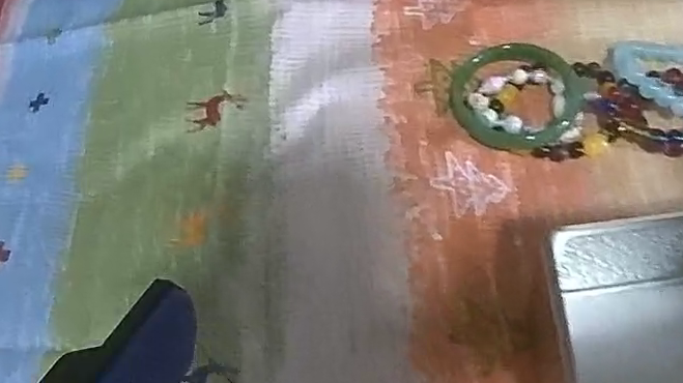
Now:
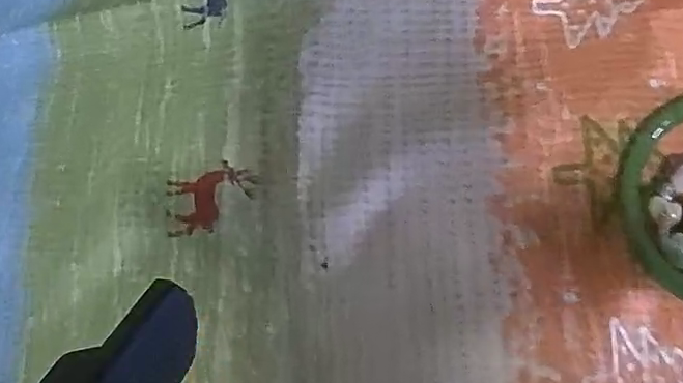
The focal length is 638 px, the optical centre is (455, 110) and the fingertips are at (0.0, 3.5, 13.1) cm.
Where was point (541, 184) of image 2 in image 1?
[407, 91]
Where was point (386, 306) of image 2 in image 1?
[319, 154]
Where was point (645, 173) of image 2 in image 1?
[467, 85]
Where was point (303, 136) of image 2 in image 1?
[273, 74]
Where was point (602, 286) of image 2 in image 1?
[442, 138]
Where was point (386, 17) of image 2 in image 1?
[321, 15]
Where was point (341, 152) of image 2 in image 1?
[294, 82]
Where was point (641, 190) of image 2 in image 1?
[463, 92]
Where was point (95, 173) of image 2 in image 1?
[137, 103]
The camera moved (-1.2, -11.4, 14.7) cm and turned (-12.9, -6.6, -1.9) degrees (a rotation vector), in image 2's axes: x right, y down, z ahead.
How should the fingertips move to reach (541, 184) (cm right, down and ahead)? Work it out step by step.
In image 1: (407, 91)
Lens distortion: small
Corrected for the turn = (407, 91) rotated by (12.9, 6.6, 1.9) degrees = (484, -57)
Disparity in y = -57 − 184 = -241 px
Pixels from centre = -57 − 110 = -167 px
Depth = (focal length × move down − pixels from centre × move ahead) ÷ disparity = (638 × (-11.4) − (-167) × 14.7) ÷ (-241) = (-7273.2 − (-2454.9)) ÷ (-241) = -4818.3 ÷ (-241) = 20.0 cm
Right of the camera = (x − centre x) × depth ÷ focal length = (541 − 455) × 20.0 ÷ 638 = 2.7 cm
Down from the camera = (y − centre y) × depth ÷ focal length = (184 − 110) × 20.0 ÷ 638 = 2.3 cm
Offset = (right, down, depth) − fingertips = (2.7, 2.3, 20.0) − (0.0, 3.5, 13.1) = (2.7, -1.2, 6.9) cm
Would closing now pinch that exact spot? no
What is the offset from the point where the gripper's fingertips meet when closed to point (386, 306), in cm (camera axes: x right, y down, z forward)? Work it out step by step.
In image 1: (319, 154)
Lens distortion: small
Corrected for the turn = (319, 154) rotated by (12.9, 6.6, 1.9) degrees = (395, 7)
Disparity in y = 7 − 306 = -299 px
Pixels from centre = 7 − 110 = -103 px
Depth = (focal length × move down − pixels from centre × move ahead) ÷ disparity = (638 × (-11.4) − (-103) × 14.7) ÷ (-299) = (-7273.2 − (-1514.1)) ÷ (-299) = -5759.1 ÷ (-299) = 19.3 cm
Right of the camera ≈ -2.2 cm
Down from the camera ≈ 6.2 cm
Offset = (right, down, depth) − fingertips = (-2.2, 6.2, 19.3) − (0.0, 3.5, 13.1) = (-2.2, 2.7, 6.2) cm
Would closing now pinch that exact spot? no
